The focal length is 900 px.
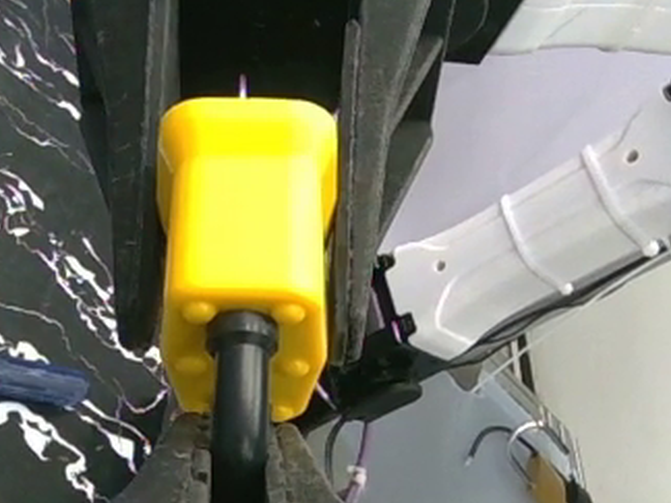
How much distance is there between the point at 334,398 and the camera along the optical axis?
588 millimetres

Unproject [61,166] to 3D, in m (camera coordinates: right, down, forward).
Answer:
(-0.186, -0.057, 0.596)

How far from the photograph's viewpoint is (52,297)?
52.5 centimetres

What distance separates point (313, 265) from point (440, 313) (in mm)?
415

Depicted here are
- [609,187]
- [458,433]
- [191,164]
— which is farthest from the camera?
[458,433]

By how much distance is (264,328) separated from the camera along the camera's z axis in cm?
12.5

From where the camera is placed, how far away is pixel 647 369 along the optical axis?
9.815ft

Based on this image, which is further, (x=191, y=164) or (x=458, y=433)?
(x=458, y=433)

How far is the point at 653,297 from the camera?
3198 mm

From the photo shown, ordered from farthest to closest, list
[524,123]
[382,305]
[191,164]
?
[524,123]
[382,305]
[191,164]

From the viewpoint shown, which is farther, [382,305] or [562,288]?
[382,305]

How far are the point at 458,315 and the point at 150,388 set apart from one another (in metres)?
0.195

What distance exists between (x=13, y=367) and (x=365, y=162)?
35.0 cm

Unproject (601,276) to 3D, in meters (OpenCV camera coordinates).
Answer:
(0.146, 0.015, 0.513)

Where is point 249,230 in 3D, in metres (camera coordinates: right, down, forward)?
(-0.013, -0.003, 0.128)

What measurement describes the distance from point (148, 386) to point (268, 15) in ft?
1.283

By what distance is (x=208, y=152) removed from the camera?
136mm

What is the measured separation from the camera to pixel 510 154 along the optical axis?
0.845 meters

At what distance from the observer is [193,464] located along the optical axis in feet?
0.372

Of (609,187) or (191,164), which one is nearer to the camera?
(191,164)

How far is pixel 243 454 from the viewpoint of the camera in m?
0.117

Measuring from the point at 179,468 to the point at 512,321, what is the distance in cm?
44.3
